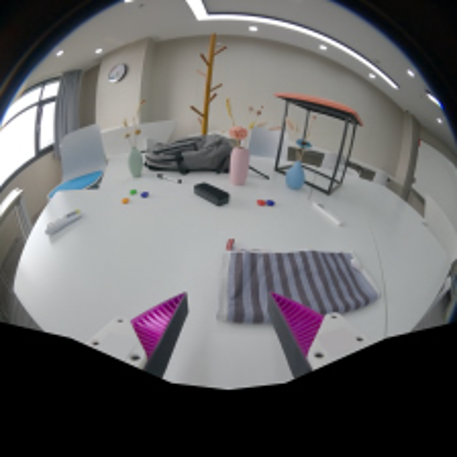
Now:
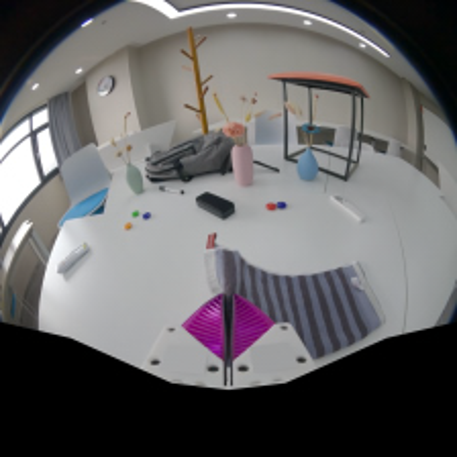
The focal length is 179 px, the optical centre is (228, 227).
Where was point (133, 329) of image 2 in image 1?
[124, 288]
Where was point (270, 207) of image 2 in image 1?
[260, 202]
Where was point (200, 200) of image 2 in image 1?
[199, 188]
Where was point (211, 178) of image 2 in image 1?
[207, 174]
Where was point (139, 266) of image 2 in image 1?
[136, 233]
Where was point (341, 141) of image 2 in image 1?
[328, 164]
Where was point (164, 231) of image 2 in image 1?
[162, 209]
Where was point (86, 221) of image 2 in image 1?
[81, 192]
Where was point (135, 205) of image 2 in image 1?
[132, 185]
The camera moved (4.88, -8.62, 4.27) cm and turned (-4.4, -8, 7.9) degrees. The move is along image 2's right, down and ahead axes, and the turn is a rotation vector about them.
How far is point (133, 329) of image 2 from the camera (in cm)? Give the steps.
Match in image 1: (124, 288)
Lens distortion: too large to triangulate
Depth by eye ≈ 27.3 cm
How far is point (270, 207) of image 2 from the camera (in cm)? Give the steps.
Match in image 1: (260, 202)
Lens distortion: small
Corrected for the turn = (260, 202) rotated by (4.4, 8, -7.9) degrees = (282, 181)
Parallax in y = 181 − 207 = -26 px
Pixels from centre = 181 − 227 = -46 px
Depth = (focal length × move down − pixels from centre × move ahead) ÷ parallax = (179 × (-8.62) − (-46) × 4.27) ÷ (-26) = (-1542.98 − (-196.42)) ÷ (-26) = -1346.56 ÷ (-26) = 51.8 cm
